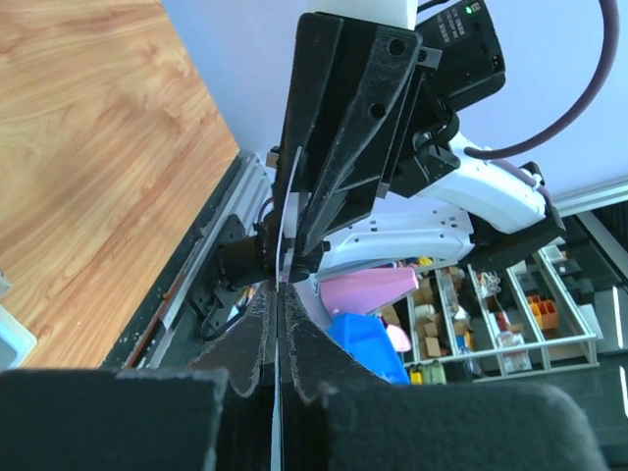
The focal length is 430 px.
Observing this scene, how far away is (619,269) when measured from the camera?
455.4 cm

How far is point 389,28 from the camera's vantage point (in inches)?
8.22

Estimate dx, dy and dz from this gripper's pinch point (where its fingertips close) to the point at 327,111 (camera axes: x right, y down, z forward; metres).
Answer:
(0.019, -0.082, 0.068)

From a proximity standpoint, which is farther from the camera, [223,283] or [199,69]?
[199,69]

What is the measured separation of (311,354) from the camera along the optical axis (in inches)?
3.30

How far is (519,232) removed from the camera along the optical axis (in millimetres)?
514

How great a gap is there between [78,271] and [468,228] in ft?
1.450

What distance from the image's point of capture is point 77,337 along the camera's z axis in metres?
0.332

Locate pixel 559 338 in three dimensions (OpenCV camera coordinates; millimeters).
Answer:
(2593, 1091, 4666)

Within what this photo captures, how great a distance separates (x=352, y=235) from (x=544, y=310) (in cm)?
497.5

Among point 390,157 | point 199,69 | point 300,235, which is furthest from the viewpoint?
point 199,69

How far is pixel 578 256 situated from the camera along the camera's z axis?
4.975 meters

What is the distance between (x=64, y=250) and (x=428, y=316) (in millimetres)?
4817

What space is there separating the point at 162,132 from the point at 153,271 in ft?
0.645

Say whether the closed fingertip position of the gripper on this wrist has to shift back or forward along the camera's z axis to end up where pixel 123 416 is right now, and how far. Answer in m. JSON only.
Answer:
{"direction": "back", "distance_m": 0.118}

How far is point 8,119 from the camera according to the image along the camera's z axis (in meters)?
0.328

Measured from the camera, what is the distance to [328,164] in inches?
8.01

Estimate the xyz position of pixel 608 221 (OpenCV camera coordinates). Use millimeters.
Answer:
(3176, -152, 4811)

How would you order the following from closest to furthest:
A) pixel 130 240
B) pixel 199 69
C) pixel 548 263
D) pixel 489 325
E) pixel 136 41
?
pixel 130 240 < pixel 136 41 < pixel 199 69 < pixel 489 325 < pixel 548 263

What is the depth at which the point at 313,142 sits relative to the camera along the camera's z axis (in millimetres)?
214

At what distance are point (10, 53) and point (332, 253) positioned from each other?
37.7 centimetres

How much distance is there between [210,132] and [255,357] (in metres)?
0.631

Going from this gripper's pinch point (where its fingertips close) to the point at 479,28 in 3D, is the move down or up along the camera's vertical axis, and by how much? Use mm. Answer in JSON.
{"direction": "up", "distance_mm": 150}

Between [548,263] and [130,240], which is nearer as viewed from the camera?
[130,240]

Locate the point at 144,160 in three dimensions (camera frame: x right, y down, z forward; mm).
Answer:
(-200, -88, 485)

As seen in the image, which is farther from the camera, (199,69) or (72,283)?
(199,69)

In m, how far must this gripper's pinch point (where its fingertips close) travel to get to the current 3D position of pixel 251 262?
0.398
